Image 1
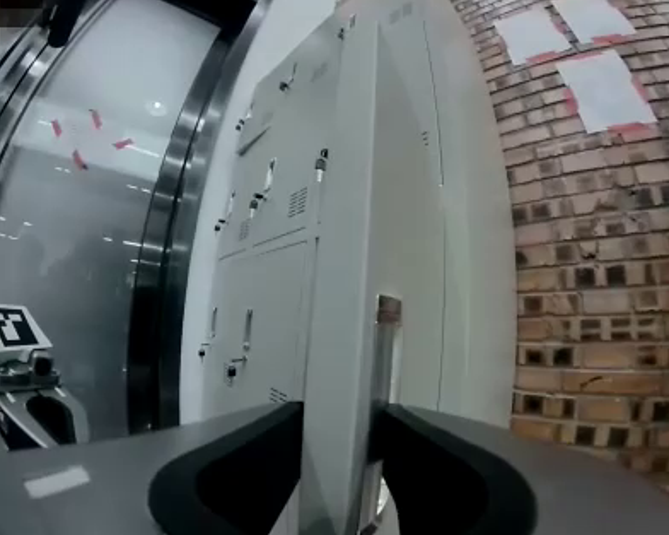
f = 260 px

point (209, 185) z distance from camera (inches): 37.9
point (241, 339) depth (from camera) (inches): 26.2
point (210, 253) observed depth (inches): 36.9
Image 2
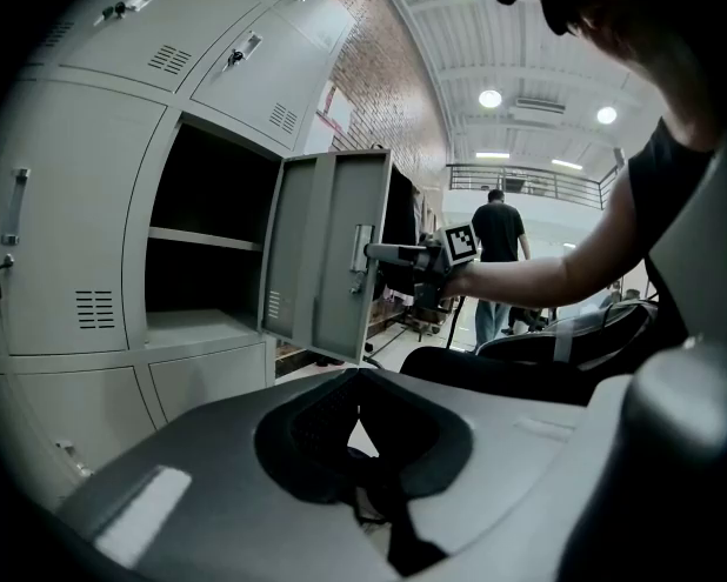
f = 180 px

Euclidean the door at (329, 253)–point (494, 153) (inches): 215.1
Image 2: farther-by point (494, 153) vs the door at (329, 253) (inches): 108.8
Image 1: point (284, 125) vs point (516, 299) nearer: point (516, 299)
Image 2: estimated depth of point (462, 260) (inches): 10.3
